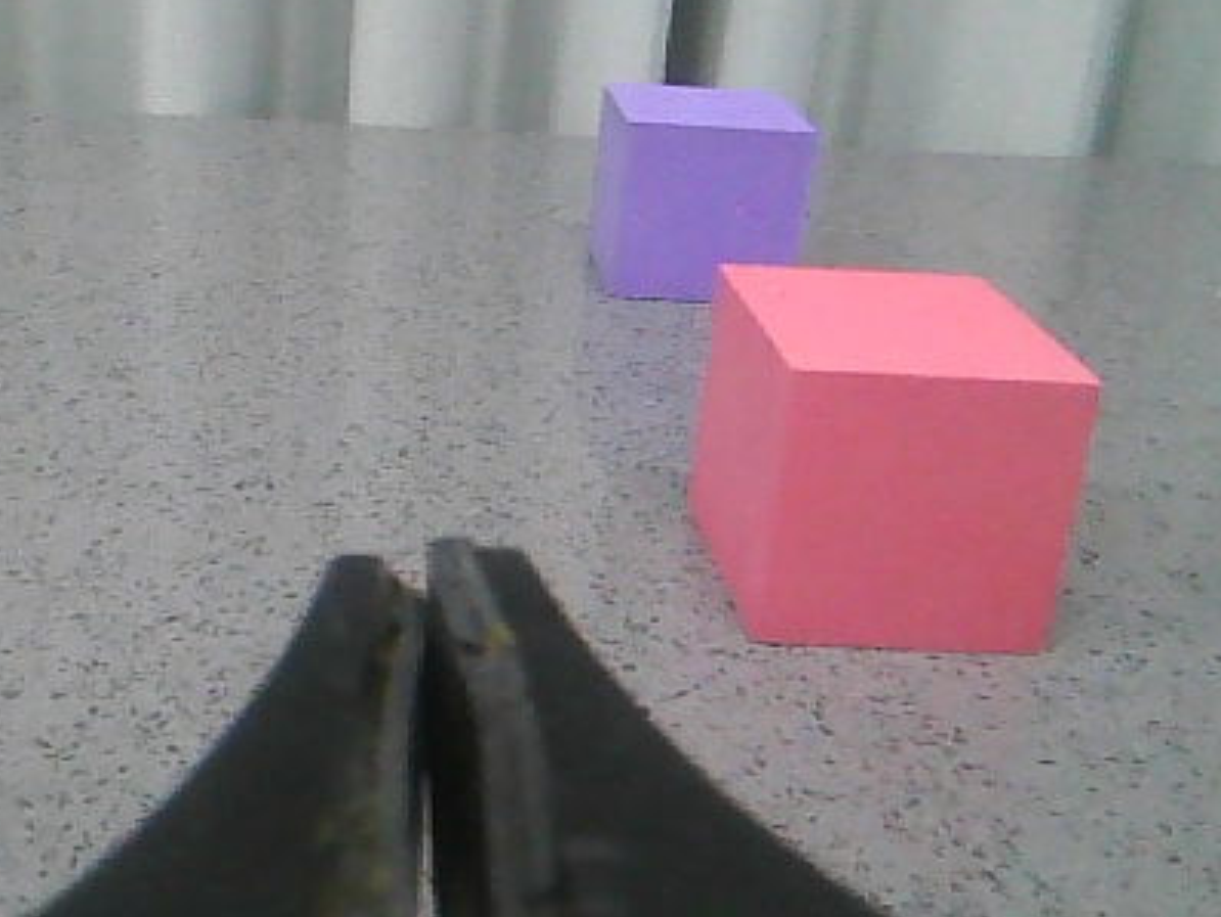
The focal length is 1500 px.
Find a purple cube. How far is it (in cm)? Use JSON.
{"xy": [701, 170], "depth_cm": 48.1}
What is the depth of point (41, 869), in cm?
23.1
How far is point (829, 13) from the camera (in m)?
0.72
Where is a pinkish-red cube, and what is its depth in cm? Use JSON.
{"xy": [891, 424], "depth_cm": 28.8}
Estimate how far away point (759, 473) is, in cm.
30.4
